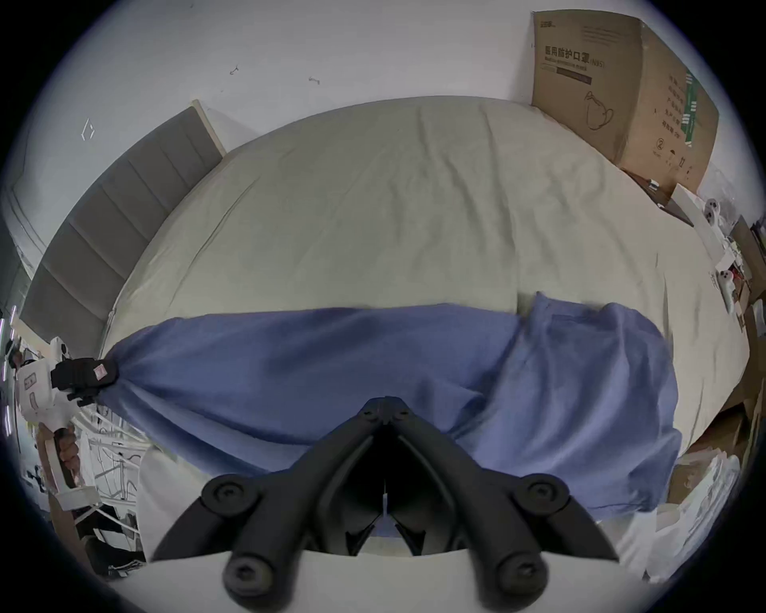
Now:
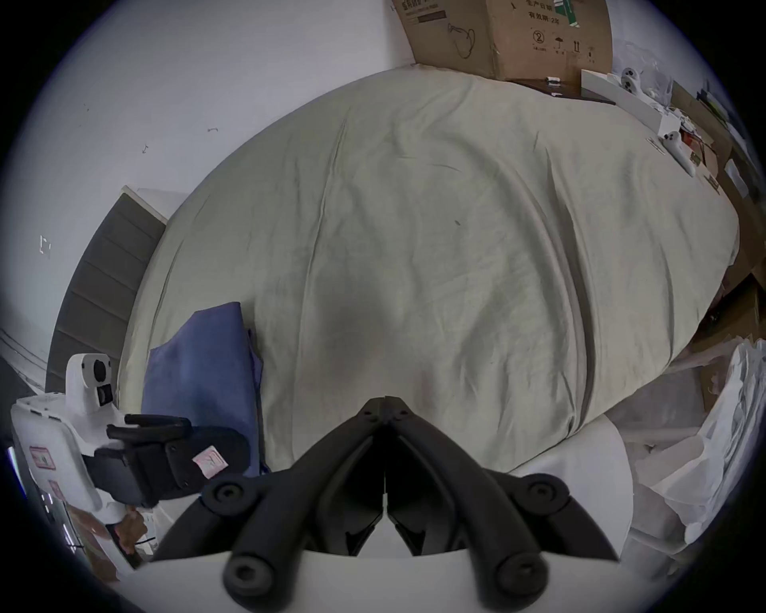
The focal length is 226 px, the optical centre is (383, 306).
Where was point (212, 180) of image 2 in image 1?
[301, 133]
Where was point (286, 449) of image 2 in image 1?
hidden
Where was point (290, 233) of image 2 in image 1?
[469, 246]
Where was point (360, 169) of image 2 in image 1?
[537, 213]
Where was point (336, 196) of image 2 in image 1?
[520, 231]
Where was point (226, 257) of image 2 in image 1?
[354, 229]
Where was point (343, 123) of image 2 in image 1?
[491, 144]
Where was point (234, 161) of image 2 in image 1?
[333, 123]
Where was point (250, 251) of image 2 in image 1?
[403, 240]
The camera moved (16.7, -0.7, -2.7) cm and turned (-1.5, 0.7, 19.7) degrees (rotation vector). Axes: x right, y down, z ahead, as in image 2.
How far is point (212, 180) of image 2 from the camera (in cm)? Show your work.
In image 1: (301, 133)
Lens distortion: too large to triangulate
Depth ~ 61.1 cm
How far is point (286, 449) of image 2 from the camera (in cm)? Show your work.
In image 1: hidden, so can't triangulate
Depth ~ 14.5 cm
